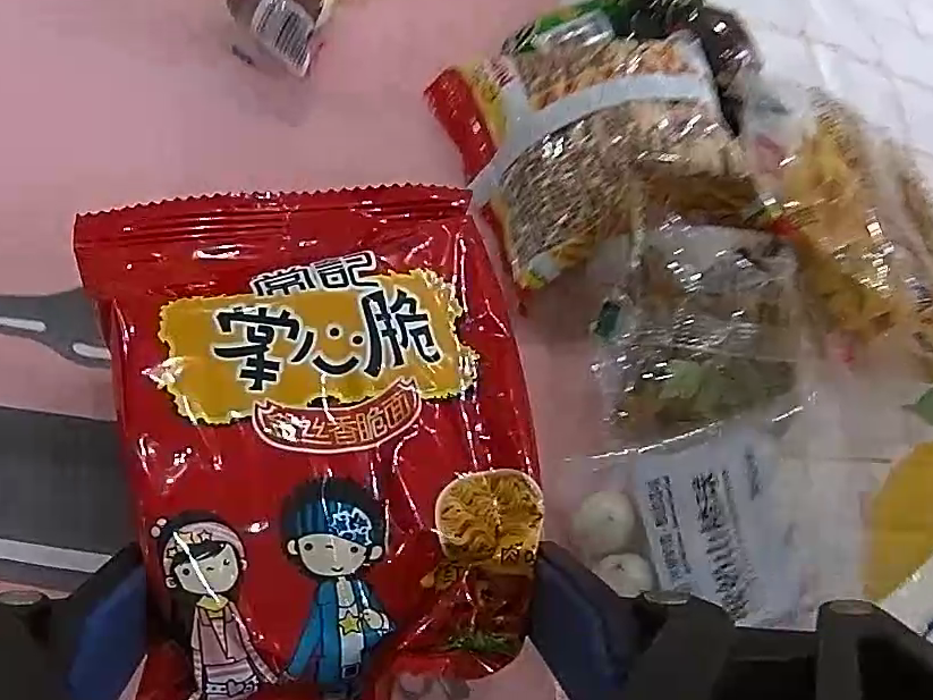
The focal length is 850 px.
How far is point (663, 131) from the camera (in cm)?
20.5
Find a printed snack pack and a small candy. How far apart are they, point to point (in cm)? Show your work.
Printed snack pack: pixel (317, 372), depth ≈ 13.7 cm
Small candy: pixel (607, 515), depth ≈ 19.6 cm
Difference across the image ≈ 7.6 cm
Depth difference = 19.6 - 13.7 = 5.9 cm
Distance = sqrt(difference across the image^2 + depth difference^2) = sqrt(7.6^2 + 5.9^2) = 9.6 cm
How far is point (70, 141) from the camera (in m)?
0.23
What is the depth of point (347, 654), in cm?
12.9
